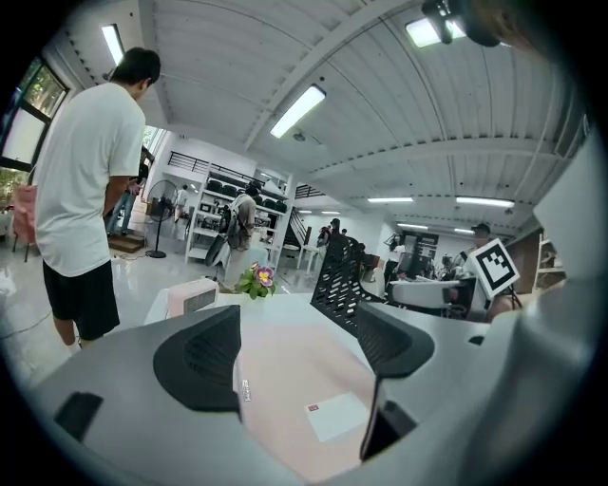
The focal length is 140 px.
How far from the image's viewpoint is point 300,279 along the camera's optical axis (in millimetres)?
3318

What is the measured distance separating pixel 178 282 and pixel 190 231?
103.9cm

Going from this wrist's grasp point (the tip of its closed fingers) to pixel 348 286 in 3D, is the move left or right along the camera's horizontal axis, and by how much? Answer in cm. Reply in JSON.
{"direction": "right", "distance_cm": 14.3}

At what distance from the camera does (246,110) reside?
1840 millimetres

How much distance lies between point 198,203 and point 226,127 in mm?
1717

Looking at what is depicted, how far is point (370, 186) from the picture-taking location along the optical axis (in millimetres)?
3668

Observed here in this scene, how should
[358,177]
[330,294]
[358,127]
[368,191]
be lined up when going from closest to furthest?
[330,294]
[358,127]
[358,177]
[368,191]

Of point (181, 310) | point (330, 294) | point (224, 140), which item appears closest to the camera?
point (181, 310)

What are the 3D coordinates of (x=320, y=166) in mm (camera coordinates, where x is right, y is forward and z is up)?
(478, 3409, 1816)

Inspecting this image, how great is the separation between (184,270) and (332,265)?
8.457 ft

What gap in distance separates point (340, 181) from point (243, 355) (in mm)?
4357

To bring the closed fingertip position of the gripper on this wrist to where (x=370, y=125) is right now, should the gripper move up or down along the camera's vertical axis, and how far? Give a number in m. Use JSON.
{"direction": "up", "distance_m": 1.732}

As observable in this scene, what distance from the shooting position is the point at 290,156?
323.9 centimetres

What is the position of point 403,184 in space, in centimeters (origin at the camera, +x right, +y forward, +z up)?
(249.5, 297.4, 131.0)

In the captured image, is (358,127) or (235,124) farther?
(235,124)

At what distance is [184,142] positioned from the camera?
4804mm

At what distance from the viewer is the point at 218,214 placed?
2523mm

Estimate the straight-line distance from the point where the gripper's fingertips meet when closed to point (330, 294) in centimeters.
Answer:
41.9

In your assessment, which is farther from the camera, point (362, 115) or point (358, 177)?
point (358, 177)

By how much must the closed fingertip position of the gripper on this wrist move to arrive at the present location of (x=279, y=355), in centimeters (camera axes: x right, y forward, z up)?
(-5.6, 15.1, -20.7)

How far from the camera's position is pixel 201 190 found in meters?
2.316

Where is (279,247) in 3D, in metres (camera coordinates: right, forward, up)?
(-0.551, 3.531, -0.239)

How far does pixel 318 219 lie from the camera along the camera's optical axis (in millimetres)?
5660

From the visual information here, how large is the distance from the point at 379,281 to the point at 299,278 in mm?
2215

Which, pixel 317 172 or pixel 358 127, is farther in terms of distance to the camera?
pixel 317 172

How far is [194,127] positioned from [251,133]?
57.86 inches

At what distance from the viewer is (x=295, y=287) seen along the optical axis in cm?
275.8
